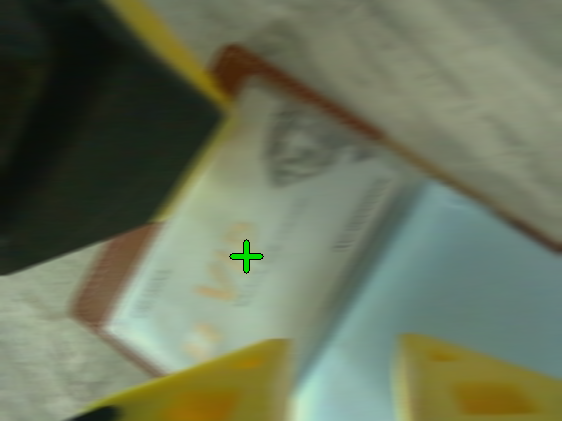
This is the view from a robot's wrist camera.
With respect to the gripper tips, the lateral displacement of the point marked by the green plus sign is 1.2 in to the left.
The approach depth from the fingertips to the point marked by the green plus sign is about 2.0 in.
